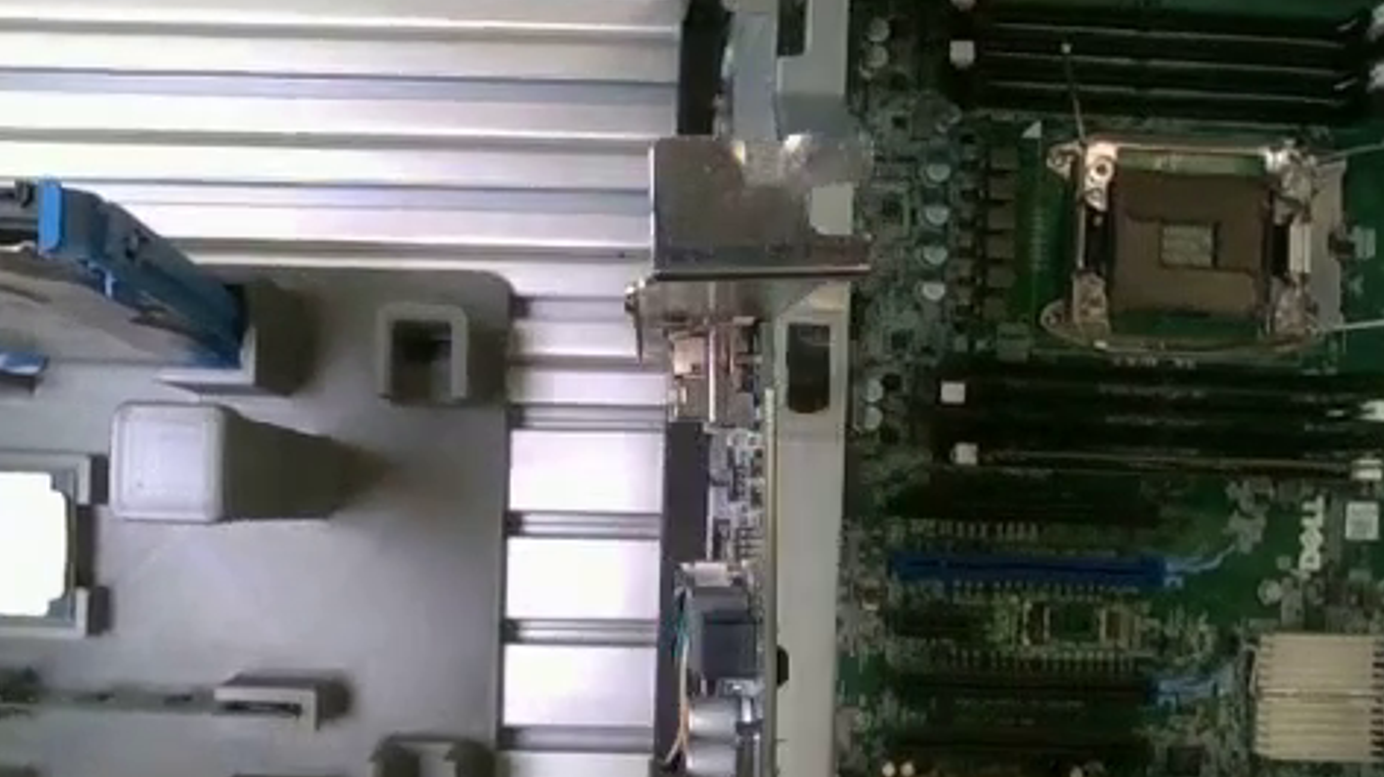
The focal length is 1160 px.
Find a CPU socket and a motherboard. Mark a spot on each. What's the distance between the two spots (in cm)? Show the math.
CPU socket: at (1200, 250), depth: about 40.0 cm
Motherboard: at (1200, 561), depth: about 40.4 cm
Difference in the image plane: about 10.9 cm
Depth difference = 40.4 - 40.0 = 0.4 cm
Straight-line distance = sqrt(difference in the image plane^2 + depth difference^2) = sqrt(10.9^2 + 0.4^2) = 10.9 cm
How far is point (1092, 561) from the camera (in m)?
0.398
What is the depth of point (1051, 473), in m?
0.402
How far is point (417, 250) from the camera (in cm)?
42.3
